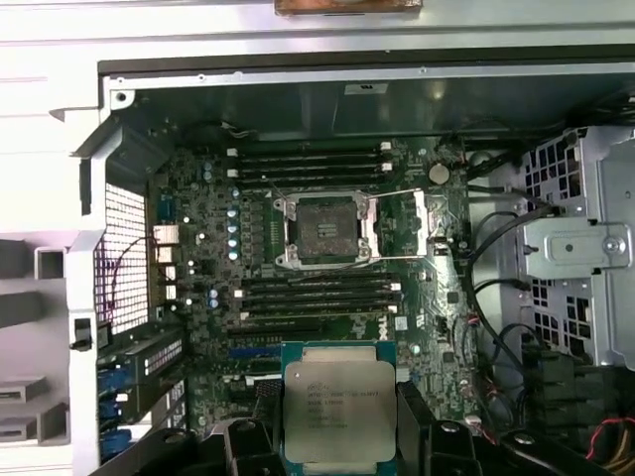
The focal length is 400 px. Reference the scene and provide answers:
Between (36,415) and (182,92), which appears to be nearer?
(182,92)

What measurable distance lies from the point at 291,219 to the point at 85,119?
0.639ft

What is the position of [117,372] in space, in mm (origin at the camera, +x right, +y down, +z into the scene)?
(-132, 87, 261)

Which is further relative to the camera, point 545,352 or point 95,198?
point 545,352

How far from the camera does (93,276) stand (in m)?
0.236

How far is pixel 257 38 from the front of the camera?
419 millimetres

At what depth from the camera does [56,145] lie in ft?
1.341

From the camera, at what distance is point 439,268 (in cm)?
39.0

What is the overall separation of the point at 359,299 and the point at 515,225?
153mm

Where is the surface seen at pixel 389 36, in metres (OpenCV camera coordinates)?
(0.080, -0.222, 0.422)

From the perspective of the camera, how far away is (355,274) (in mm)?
384

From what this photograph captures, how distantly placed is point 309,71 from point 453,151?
0.685ft

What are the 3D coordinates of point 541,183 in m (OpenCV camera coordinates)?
(0.216, -0.056, 0.374)

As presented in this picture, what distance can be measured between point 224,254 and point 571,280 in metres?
0.313

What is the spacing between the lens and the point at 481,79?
252mm

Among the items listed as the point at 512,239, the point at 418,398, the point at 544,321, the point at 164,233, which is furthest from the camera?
the point at 512,239

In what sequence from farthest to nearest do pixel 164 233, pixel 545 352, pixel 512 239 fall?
1. pixel 512 239
2. pixel 164 233
3. pixel 545 352

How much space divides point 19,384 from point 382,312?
1.175 ft

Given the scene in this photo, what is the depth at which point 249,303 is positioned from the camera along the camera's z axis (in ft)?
1.234

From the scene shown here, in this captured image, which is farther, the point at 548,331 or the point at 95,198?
the point at 548,331

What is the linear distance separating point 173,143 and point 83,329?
182 millimetres

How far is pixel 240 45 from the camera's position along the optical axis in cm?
41.8

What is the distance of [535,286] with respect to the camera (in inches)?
15.41
